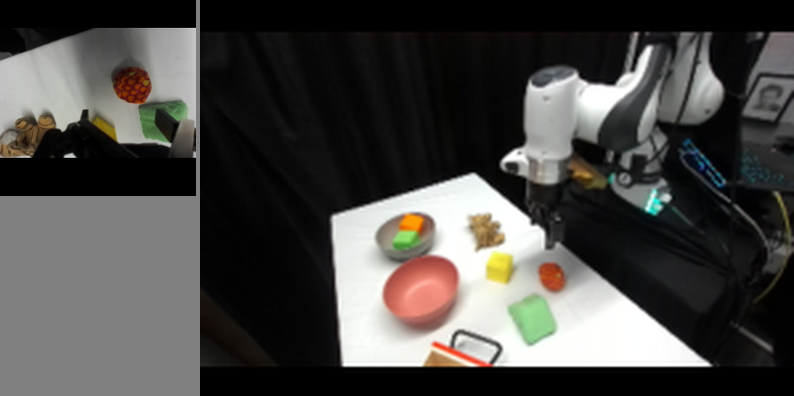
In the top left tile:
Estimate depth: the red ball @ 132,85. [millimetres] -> 232
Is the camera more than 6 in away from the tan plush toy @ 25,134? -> yes
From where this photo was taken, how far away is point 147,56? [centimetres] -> 25.4
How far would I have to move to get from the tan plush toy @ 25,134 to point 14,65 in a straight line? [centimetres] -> 15.4
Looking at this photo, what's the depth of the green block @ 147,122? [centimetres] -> 27.9
